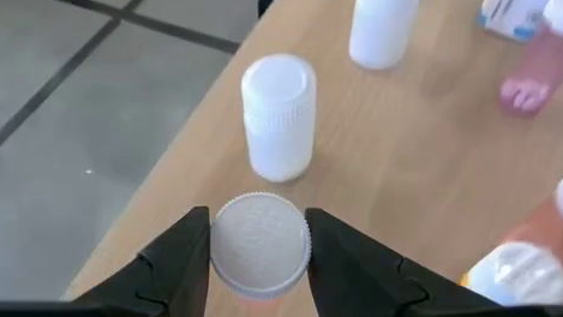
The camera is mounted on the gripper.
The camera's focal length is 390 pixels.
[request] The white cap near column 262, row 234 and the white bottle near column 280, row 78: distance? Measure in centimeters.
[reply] 8.4 centimeters
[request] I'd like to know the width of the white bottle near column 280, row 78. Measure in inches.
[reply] 1.2 inches
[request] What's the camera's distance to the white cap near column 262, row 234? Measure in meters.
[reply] 0.100 meters
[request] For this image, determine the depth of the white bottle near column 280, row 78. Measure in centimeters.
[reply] 16.4 centimeters
